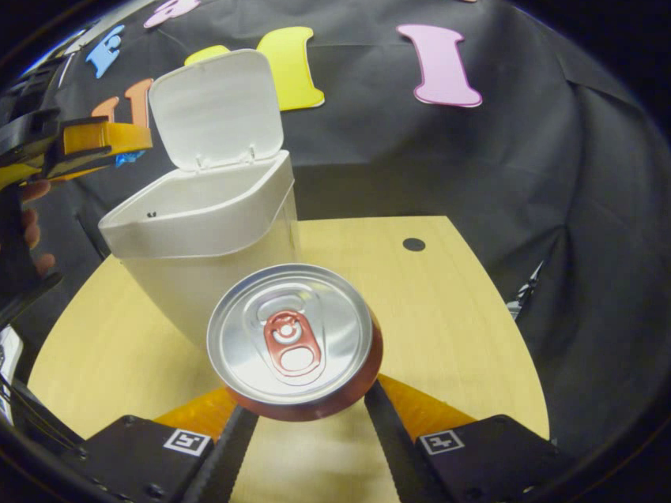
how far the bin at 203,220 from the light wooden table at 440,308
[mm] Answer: 406 mm
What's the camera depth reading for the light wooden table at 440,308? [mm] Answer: 418 mm
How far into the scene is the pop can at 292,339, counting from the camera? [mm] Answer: 87 mm
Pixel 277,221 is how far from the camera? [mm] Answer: 260 mm
